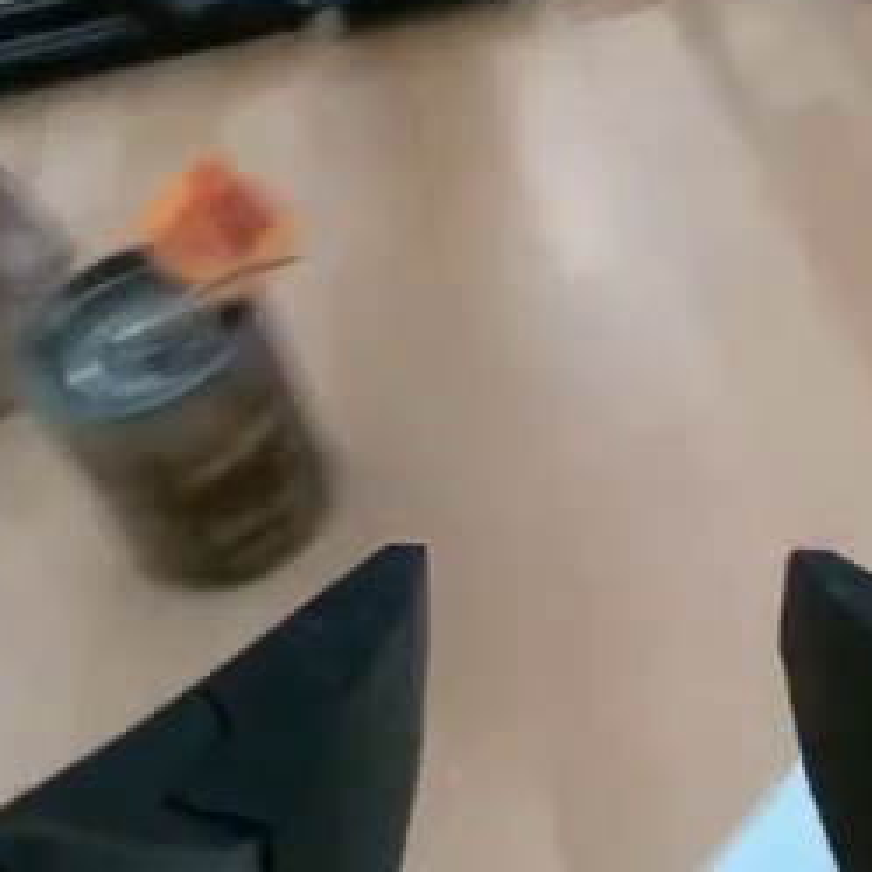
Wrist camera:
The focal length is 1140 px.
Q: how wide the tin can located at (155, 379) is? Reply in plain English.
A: It measures about 6.4cm.
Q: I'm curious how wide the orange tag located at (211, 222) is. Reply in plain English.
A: It measures about 3.9cm.
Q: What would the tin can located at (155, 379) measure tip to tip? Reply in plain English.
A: It comes to about 11.1cm.
